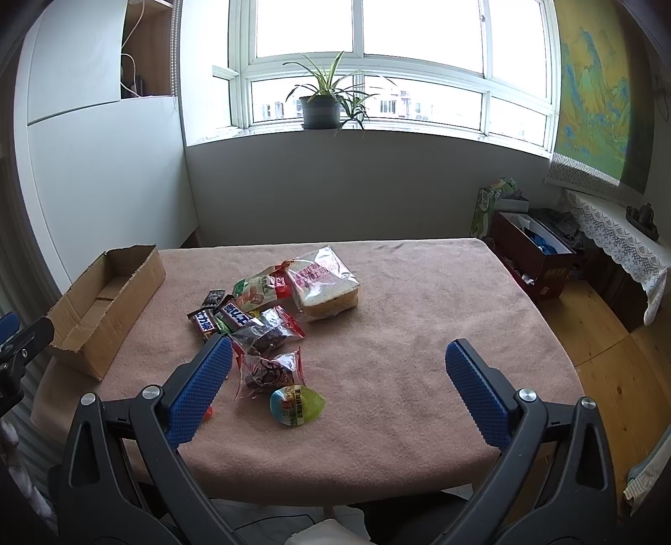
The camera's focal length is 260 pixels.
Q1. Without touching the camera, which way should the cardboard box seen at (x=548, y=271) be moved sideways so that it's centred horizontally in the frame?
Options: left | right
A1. left

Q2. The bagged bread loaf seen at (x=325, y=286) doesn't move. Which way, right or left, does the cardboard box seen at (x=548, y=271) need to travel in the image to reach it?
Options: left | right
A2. left

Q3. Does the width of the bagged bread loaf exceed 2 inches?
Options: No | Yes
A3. Yes

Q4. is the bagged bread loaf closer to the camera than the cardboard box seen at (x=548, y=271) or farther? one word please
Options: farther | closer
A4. closer

